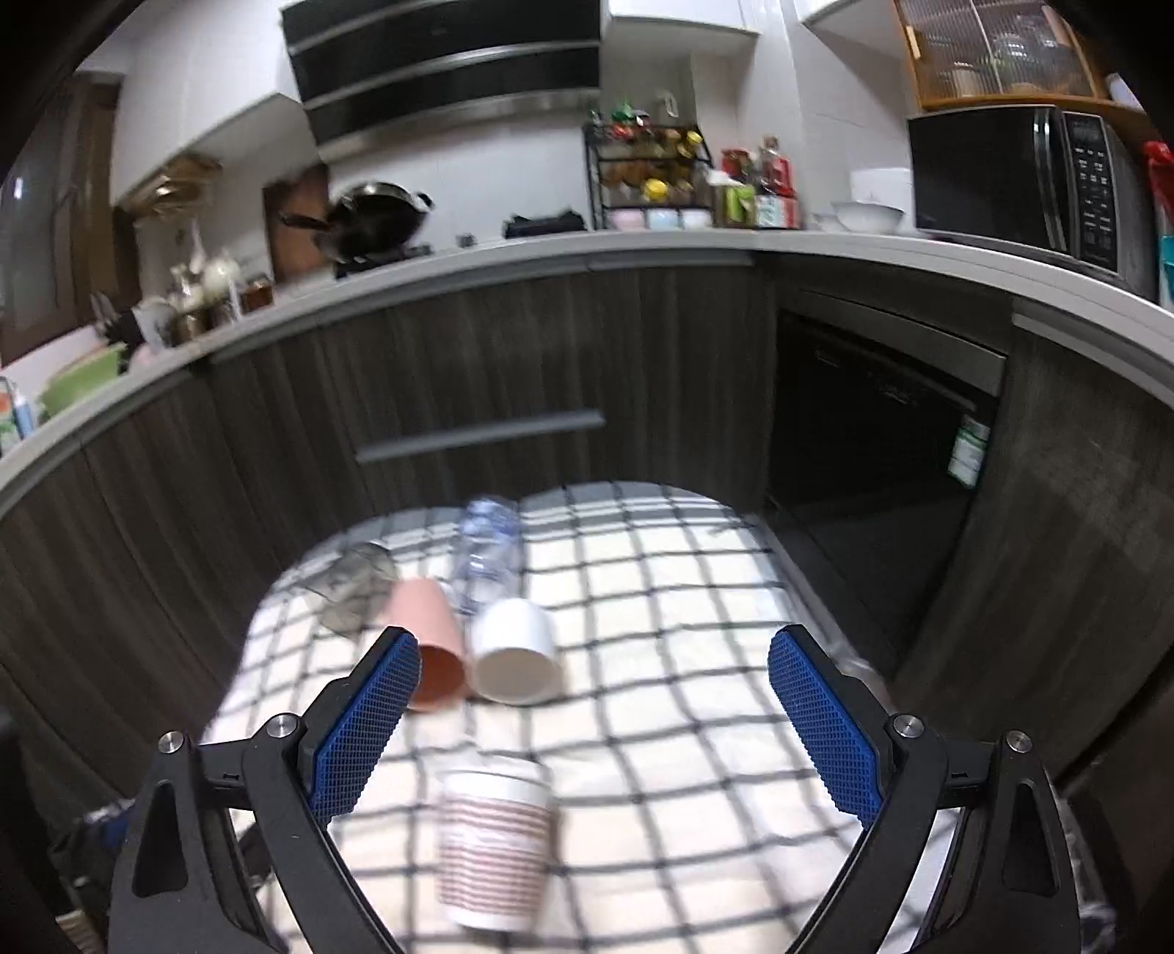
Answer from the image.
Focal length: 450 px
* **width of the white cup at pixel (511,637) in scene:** 62mm
